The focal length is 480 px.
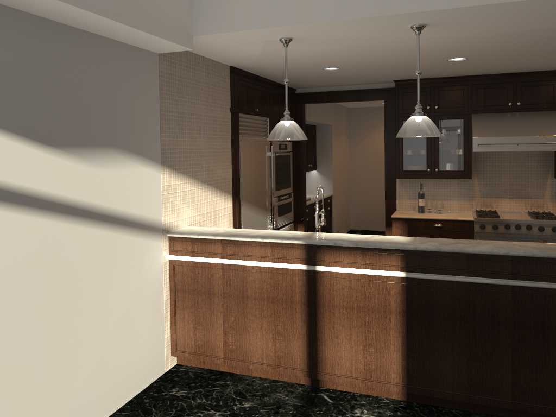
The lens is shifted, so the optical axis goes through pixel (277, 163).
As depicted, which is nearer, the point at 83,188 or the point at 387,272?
the point at 83,188

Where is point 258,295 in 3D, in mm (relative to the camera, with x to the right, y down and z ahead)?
(-147, 981, 3566)

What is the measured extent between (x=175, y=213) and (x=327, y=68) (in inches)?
89.8

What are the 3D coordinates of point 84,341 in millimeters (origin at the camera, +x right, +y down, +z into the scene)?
(-1187, 1095, 2948)

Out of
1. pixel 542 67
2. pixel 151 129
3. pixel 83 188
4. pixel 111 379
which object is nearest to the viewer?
pixel 83 188

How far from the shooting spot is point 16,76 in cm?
249

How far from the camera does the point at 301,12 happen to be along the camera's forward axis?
10.8 feet

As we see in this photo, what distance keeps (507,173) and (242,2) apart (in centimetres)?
419

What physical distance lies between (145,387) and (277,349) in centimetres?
101

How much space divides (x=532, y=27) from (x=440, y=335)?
2275 millimetres

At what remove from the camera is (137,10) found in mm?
2955

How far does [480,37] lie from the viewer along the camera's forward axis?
3756mm

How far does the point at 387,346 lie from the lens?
10.7 ft

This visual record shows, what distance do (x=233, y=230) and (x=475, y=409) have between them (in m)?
2.09

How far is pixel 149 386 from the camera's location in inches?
139

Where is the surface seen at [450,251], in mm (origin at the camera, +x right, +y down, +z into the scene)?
(1105, 562, 3062)

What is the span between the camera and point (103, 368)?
310 centimetres

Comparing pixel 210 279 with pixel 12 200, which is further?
pixel 210 279

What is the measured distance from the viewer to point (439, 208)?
19.3 ft

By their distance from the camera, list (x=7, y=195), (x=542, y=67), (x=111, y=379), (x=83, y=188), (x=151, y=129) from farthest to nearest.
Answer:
1. (x=542, y=67)
2. (x=151, y=129)
3. (x=111, y=379)
4. (x=83, y=188)
5. (x=7, y=195)

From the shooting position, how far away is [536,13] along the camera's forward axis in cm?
310

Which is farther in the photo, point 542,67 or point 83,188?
point 542,67

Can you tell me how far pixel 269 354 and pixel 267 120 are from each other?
3059mm
